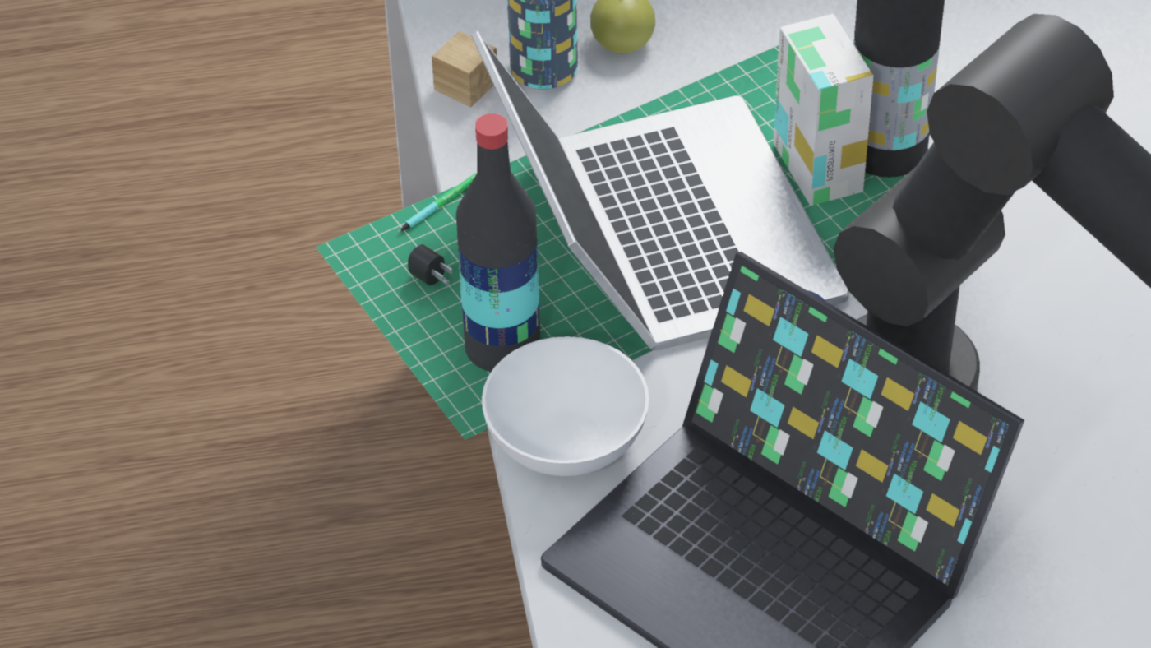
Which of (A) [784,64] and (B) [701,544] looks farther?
(A) [784,64]

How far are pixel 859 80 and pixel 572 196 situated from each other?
311 mm

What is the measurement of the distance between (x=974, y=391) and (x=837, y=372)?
0.14 metres

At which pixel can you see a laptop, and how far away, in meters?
(670,208), 2.798 meters

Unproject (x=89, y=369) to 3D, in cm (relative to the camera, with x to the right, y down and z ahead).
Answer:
(-65.5, 6.2, 363.2)

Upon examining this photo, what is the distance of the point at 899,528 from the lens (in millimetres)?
2471

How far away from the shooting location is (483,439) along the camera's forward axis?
3.54 metres

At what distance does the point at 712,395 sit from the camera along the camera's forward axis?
256.6 centimetres

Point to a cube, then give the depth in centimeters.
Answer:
(460, 70), 289.3 centimeters

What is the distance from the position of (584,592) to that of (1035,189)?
2.326 feet

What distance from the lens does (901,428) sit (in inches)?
96.07

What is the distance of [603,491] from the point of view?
8.403 ft

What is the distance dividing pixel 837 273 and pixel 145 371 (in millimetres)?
1237

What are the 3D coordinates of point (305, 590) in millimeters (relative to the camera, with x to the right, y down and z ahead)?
(-338, 334, 3376)

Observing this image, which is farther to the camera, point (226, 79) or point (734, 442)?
point (226, 79)

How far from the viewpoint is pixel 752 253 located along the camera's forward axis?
2753mm

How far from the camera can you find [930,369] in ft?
7.89

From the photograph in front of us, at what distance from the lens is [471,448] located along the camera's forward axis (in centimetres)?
352.9

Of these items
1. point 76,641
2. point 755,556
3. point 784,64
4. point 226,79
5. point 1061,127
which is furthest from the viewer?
point 226,79
